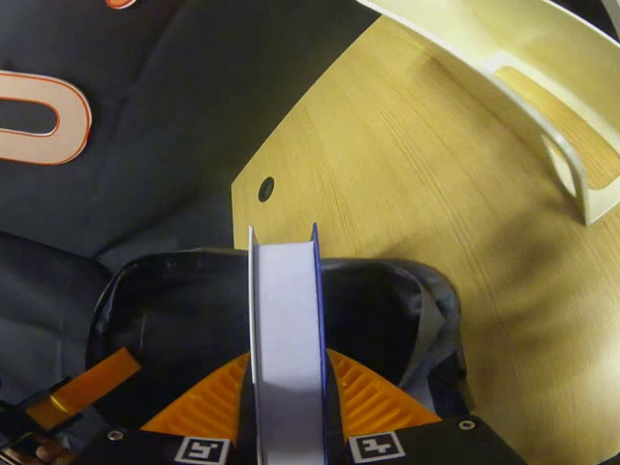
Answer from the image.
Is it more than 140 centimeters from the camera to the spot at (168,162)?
No
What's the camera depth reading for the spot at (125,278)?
Approx. 18.9 centimeters
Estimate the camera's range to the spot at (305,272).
Approx. 14.5 centimeters
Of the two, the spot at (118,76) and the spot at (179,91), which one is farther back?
The spot at (179,91)
